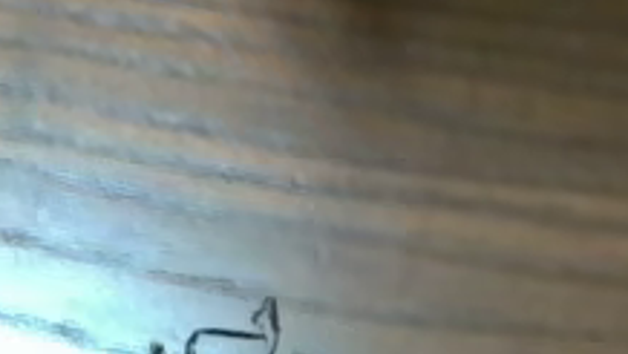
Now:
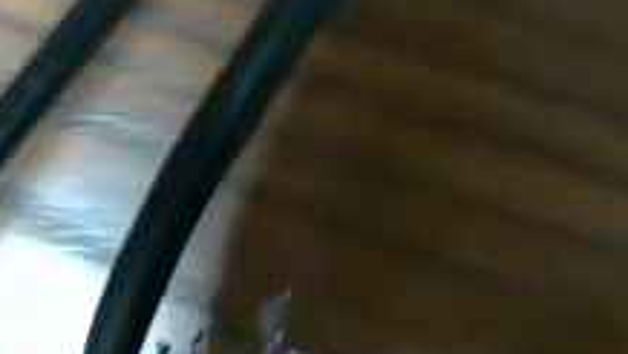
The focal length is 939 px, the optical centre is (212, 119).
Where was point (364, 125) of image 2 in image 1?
out of view
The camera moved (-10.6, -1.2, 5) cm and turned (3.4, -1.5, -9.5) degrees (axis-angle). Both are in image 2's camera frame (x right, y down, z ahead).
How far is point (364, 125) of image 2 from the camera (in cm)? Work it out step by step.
Match in image 1: out of view, so can't triangulate
Estimated depth ≈ 10.5 cm
